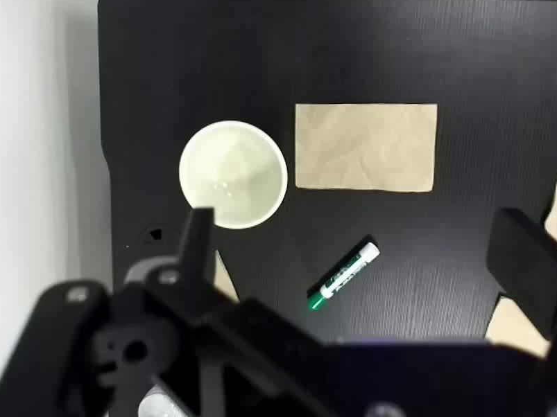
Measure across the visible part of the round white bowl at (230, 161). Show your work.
Physical span ~ 12.8 cm
Opposite edges: (189, 140), (278, 207)
Span in pixels = sqrt((278 - 189)**2 + (207 - 140)**2) = 111 px
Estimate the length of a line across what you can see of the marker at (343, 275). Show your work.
Physical span ~ 12.2 cm
Opposite edges: (308, 306), (375, 247)
Span in pixels = sqrt((375 - 308)**2 + (306 - 247)**2) = 89 px
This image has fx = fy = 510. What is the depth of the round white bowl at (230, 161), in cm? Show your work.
Depth = focal length * physical span / span in pixels = 510 * 12.8 / 111 = 58.8 cm
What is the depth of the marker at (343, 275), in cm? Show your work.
Depth = focal length * physical span / span in pixels = 510 * 12.2 / 89 = 69.9 cm
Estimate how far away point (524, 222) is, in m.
0.144
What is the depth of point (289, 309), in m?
0.689
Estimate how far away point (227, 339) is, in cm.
8.8
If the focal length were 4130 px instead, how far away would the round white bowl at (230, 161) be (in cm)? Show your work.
Depth = focal length * physical span / span in pixels = 4130 * 12.8 / 111 = 476.3 cm
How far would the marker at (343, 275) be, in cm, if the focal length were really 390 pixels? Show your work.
Depth = focal length * physical span / span in pixels = 390 * 12.2 / 89 = 53.5 cm
